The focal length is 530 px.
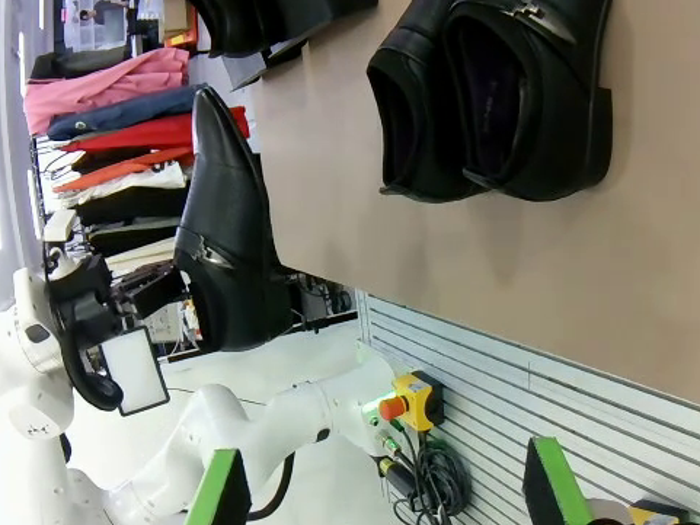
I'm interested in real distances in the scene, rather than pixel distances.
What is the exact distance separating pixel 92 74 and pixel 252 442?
1.70 meters

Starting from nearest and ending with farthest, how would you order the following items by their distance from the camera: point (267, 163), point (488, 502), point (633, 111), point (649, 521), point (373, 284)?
point (633, 111) < point (649, 521) < point (373, 284) < point (488, 502) < point (267, 163)

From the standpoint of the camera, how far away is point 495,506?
0.78 meters

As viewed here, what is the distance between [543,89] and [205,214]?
0.33 meters

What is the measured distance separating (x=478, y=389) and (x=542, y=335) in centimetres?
36.4

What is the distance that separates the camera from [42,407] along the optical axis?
506 millimetres

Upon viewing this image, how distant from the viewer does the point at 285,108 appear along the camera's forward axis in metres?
0.89

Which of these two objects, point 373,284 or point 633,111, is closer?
point 633,111

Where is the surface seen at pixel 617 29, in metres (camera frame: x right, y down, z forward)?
(0.176, -0.160, 0.300)

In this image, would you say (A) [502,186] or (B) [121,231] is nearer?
(A) [502,186]

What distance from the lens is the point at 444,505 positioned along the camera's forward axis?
0.86 metres

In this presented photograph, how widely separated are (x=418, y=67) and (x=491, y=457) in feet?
2.03

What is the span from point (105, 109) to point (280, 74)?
4.223 ft

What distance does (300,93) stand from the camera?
0.82m

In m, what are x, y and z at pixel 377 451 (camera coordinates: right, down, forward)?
(0.052, 0.368, 0.984)

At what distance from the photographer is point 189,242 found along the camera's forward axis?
1.660 feet

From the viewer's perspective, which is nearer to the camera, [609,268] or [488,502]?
[609,268]

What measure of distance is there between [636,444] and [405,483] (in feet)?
1.97

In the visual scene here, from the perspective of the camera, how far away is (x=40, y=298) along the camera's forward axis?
47.5 cm

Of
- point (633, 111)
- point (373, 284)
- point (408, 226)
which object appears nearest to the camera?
point (633, 111)

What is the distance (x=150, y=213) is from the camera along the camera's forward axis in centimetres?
188.2

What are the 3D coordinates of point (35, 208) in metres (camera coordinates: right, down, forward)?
(-3.913, -0.735, 5.775)

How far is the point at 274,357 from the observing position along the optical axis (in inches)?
51.77
